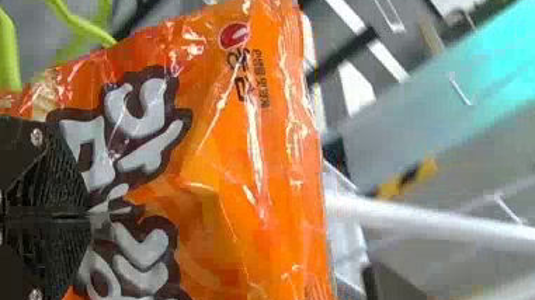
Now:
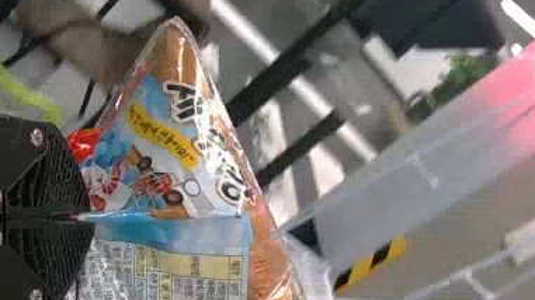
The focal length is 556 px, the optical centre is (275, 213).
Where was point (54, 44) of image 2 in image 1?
out of view
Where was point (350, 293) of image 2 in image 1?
hidden
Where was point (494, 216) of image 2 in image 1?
[530, 140]
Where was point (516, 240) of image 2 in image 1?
out of view
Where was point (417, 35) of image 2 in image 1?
out of view
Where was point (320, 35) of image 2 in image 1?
out of view
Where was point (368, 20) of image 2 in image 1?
out of view
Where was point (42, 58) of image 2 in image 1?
out of view
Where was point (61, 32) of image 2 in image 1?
out of view
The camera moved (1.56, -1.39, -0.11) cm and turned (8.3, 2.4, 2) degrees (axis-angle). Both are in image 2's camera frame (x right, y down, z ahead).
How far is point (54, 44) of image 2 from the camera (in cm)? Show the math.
Match in image 1: out of view, so can't triangulate
Depth ≈ 167.3 cm
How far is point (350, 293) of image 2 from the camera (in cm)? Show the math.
Match in image 1: hidden, so can't triangulate
Depth ≈ 214.6 cm
